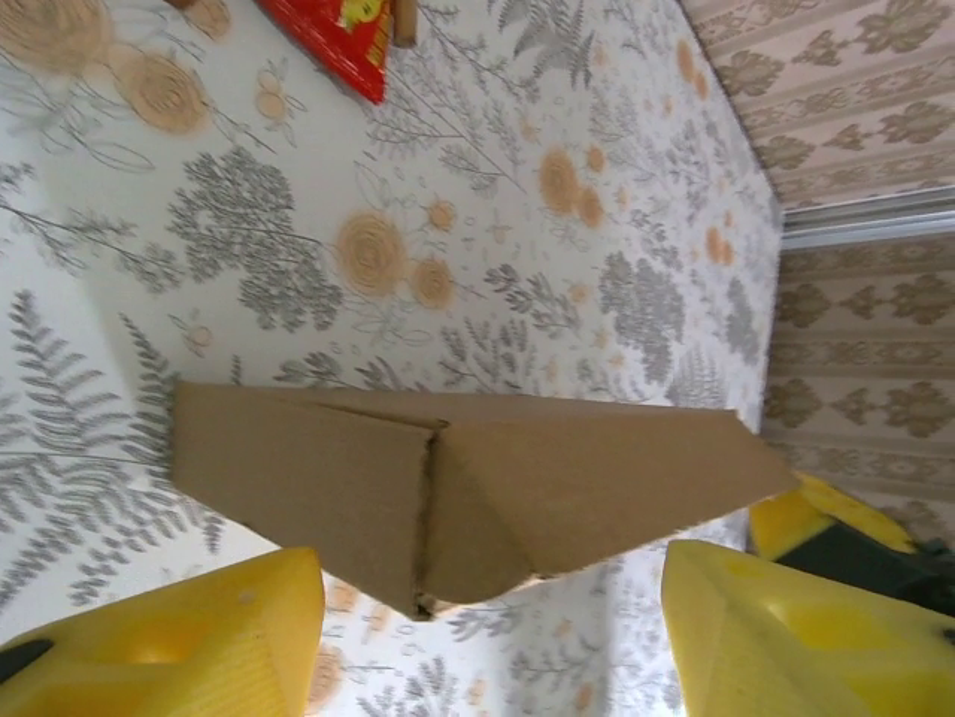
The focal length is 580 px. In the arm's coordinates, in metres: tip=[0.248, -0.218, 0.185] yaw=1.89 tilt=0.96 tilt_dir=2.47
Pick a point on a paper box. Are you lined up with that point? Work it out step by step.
Paper box: pixel (439, 501)
Where the gripper would land if lowered straight down: (123, 466)
Error right in the image ≈ 0.019 m
Error up in the image ≈ 0.003 m
Image right, in the arm's axes = (cos(yaw), sin(yaw)) = (cos(1.89), sin(1.89)) = (-0.314, 0.949)
Image up, in the arm's axes = (-sin(yaw), cos(yaw)) = (-0.949, -0.314)
Move = error right × image right + error up × image up = 0.019 × (-0.314, 0.949) + 0.003 × (-0.949, -0.314) = (-0.009, 0.017) m
Goal = tip + move = (0.248, -0.218) + (-0.009, 0.017) = (0.239, -0.201) m
Length of the move = √((-0.009)² + 0.017²) = 0.019 m
Lined up (within 0.02 m)? 0.019 < 0.02, so yes
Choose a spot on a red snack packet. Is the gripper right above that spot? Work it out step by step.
Red snack packet: pixel (346, 33)
Where the gripper would land if lowered straight down: (123, 466)
Error right in the image ≈ 0.081 m
Error up in the image ≈ 0.180 m
Image right, in the arm's axes = (cos(yaw), sin(yaw)) = (cos(1.89), sin(1.89)) = (-0.314, 0.949)
Image up, in the arm's axes = (-sin(yaw), cos(yaw)) = (-0.949, -0.314)
Move = error right × image right + error up × image up = 0.081 × (-0.314, 0.949) + 0.180 × (-0.949, -0.314) = (-0.196, 0.020) m
Goal = tip + move = (0.248, -0.218) + (-0.196, 0.020) = (0.052, -0.198) m
Length of the move = √((-0.196)² + 0.020²) = 0.197 m
Lined up (within 0.02 m)? 0.197 ≥ 0.02, so no
